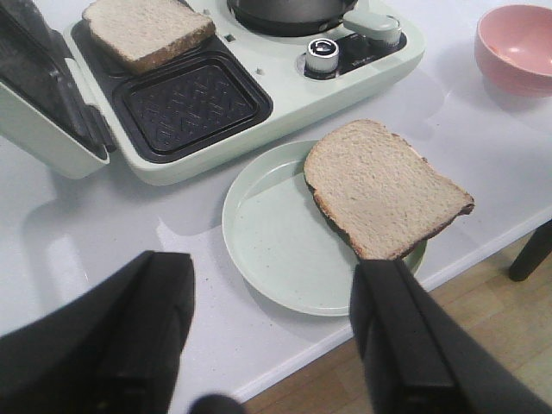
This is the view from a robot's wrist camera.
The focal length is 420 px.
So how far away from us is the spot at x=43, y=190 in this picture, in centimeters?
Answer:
I'd say 43.1 cm.
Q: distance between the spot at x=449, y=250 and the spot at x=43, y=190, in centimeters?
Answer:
roughly 40.1 cm
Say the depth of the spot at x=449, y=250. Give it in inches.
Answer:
Close to 15.4 in.
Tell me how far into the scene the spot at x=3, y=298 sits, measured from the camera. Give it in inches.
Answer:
It's about 14.4 in away.
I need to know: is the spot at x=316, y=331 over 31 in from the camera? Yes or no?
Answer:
No.
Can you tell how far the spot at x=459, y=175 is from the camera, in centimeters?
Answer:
44.0 cm or so.
